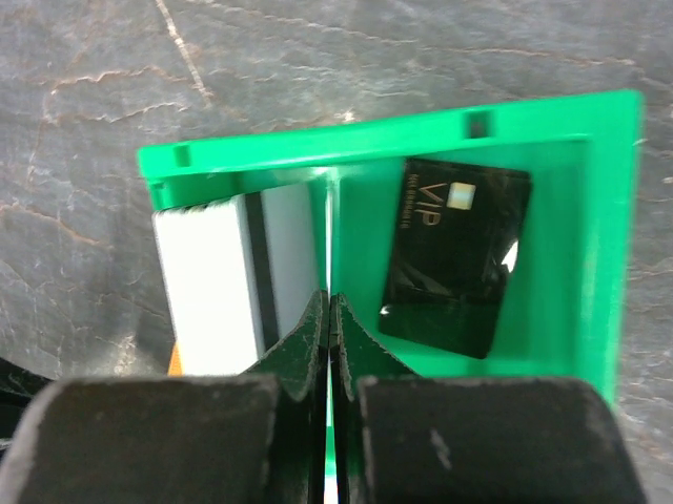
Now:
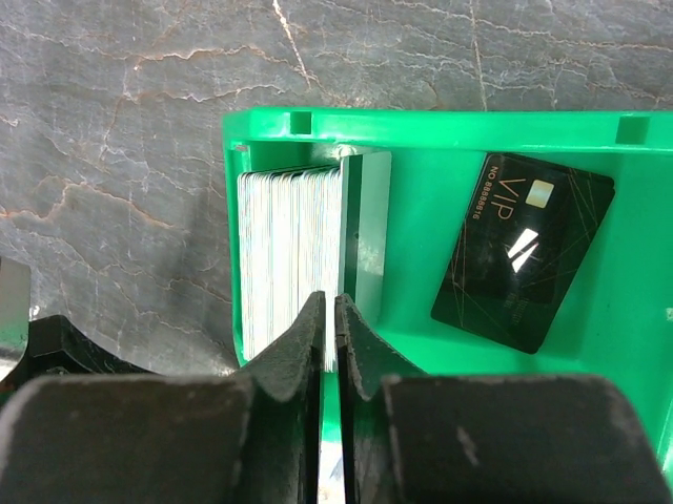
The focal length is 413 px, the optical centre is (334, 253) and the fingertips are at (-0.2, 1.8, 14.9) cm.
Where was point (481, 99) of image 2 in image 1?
[362, 106]
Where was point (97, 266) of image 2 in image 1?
[33, 284]
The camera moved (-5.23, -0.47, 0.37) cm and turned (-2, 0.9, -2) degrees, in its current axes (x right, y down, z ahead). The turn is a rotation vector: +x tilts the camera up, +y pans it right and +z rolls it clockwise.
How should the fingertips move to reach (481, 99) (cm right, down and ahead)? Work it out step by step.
Match in image 1: (362, 106)
Lens distortion: small
With the camera's turn undone = (362, 106) rotated by (2, -0.9, 2) degrees = (361, 91)
Shift in x = 361 - 481 = -120 px
Pixels from centre = 361 - 334 = 27 px
Depth = (focal length * move right - pixels from centre * move ahead) / shift = (413 * (-5.23) - 27 * 0.37) / (-120) = (-2159.99 - 9.99) / (-120) = -2169.98 / (-120) = 18.1 cm
Right of the camera = (x - centre x) * depth / focal length = (481 - 334) * 18.1 / 413 = 6.4 cm
Down from the camera = (y - centre y) * depth / focal length = (99 - 253) * 18.1 / 413 = -6.7 cm
Offset = (right, down, depth) - fingertips = (6.4, -6.7, 18.1) - (-0.2, 1.8, 14.9) = (6.6, -8.5, 3.2) cm
If I closed now, would that point be between the fingertips? no
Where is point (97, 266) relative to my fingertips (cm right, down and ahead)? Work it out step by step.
Match in image 1: (33, 284)
Lens distortion: small
With the camera's turn undone = (33, 284) rotated by (2, -0.9, 2) degrees = (23, 259)
Shift in x = 23 - 97 = -74 px
Pixels from centre = 23 - 334 = -311 px
Depth = (focal length * move right - pixels from centre * move ahead) / shift = (413 * (-5.23) - (-311) * 0.37) / (-74) = (-2159.99 - (-115.07)) / (-74) = -2044.92 / (-74) = 27.6 cm
Right of the camera ~ -16.0 cm
Down from the camera ~ 0.9 cm
Offset = (right, down, depth) - fingertips = (-16.0, 0.9, 27.6) - (-0.2, 1.8, 14.9) = (-15.8, -0.9, 12.7) cm
If I closed now, would that point be between the fingertips? no
